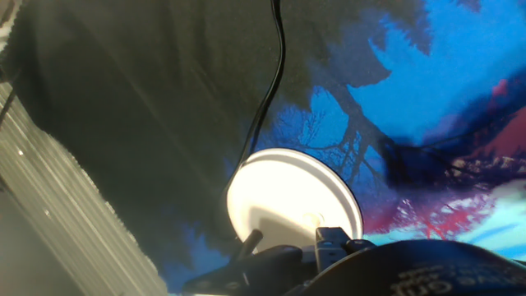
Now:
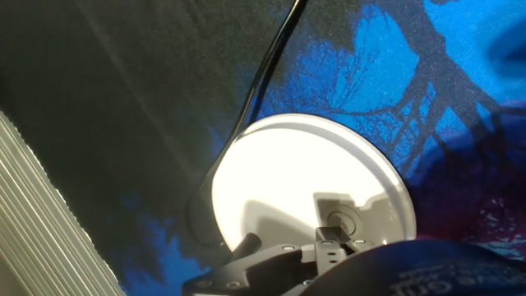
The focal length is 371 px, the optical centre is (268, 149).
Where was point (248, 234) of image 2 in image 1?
[253, 230]
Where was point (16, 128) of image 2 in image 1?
[73, 157]
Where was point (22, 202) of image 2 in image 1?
[77, 213]
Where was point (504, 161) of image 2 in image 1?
[405, 177]
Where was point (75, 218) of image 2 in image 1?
[121, 224]
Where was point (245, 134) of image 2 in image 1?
[247, 162]
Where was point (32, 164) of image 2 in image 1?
[86, 183]
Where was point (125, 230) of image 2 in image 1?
[163, 231]
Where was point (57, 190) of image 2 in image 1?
[107, 202]
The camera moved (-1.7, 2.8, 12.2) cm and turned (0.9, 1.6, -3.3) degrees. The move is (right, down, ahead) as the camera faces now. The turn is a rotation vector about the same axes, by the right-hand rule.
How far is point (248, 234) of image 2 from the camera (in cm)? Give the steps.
Match in image 1: (253, 230)
Lens distortion: small
Corrected for the turn = (253, 230) rotated by (-0.9, -1.6, 3.3) degrees = (238, 235)
Parallax in x = 238 - 248 = -10 px
Pixels from centre = 238 - 268 = -30 px
Depth = (focal length * move right - pixels from centre * move ahead) / parallax = (371 * (-1.7) - (-30) * 12.2) / (-10) = (-630.7 - (-366)) / (-10) = -264.7 / (-10) = 26.5 cm
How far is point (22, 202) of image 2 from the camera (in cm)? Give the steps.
Match in image 1: (77, 213)
Lens distortion: small
Corrected for the turn = (77, 213) rotated by (-0.9, -1.6, 3.3) degrees = (60, 208)
Parallax in x = 60 - 22 = 38 px
Pixels from centre = 60 - 268 = -208 px
Depth = (focal length * move right - pixels from centre * move ahead) / parallax = (371 * (-1.7) - (-208) * 12.2) / 38 = (-630.7 - (-2537.6)) / 38 = 1906.9 / 38 = 50.2 cm
